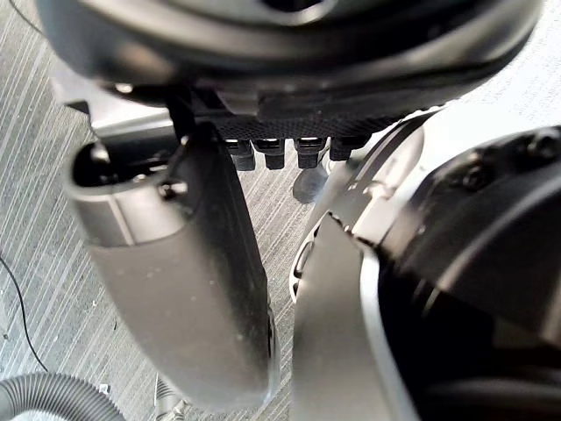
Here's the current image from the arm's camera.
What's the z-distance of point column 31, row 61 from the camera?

61.7 centimeters.

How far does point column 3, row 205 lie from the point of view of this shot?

It's about 69.1 centimeters away.

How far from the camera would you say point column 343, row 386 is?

Around 5.8 centimeters.

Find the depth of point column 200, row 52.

Point column 200, row 52 sits about 4.3 centimeters away.

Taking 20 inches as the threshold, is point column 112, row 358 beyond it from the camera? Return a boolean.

True

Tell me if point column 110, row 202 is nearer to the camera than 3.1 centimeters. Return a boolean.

False

